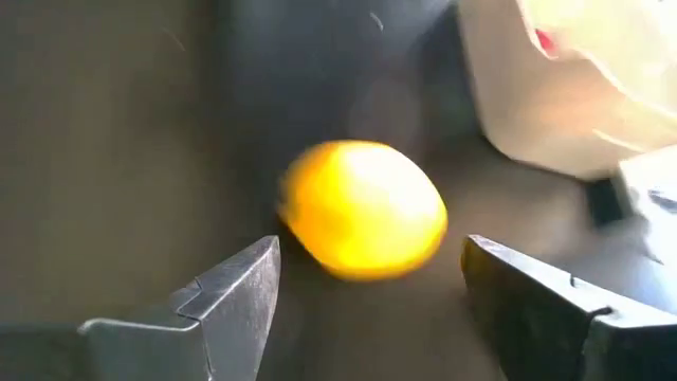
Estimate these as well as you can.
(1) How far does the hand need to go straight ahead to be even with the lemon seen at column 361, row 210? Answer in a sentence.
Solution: Looking down the gripper's axis, the fingertips are behind the lemon seen at column 361, row 210 by 6 mm.
